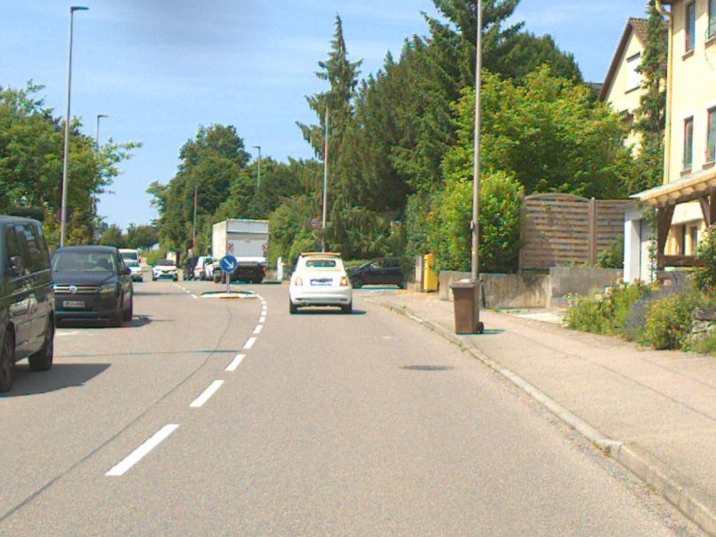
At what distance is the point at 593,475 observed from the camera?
9.80 metres

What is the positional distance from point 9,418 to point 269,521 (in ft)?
19.9

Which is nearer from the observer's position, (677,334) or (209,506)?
(209,506)

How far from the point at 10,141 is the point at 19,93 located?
5.72 ft

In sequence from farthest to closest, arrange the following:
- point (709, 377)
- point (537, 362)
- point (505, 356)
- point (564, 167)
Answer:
point (564, 167) → point (505, 356) → point (537, 362) → point (709, 377)

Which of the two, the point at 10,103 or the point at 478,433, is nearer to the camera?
the point at 478,433

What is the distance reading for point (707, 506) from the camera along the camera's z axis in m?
8.01

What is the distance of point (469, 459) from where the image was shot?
10.6 metres

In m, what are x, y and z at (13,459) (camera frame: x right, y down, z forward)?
(-2.58, 1.37, 10.74)

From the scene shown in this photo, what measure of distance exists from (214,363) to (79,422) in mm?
6915

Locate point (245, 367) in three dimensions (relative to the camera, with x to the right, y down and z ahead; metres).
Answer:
(-1.52, 1.28, 19.16)

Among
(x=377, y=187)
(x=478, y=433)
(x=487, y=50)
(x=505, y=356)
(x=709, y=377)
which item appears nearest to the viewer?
(x=478, y=433)

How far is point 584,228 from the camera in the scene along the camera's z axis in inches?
1449

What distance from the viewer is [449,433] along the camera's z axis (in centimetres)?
1209

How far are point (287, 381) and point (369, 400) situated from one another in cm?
240

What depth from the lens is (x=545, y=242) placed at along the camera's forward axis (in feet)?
121

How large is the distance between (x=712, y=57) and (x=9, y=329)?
1784 cm

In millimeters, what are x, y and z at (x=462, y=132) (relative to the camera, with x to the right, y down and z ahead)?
(3189, -3950, 42598)

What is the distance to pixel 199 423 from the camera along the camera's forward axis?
1295 centimetres

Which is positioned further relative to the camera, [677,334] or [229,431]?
[677,334]

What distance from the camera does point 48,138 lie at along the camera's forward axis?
52246mm

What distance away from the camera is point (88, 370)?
18.9 meters

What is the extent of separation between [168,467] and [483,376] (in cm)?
819
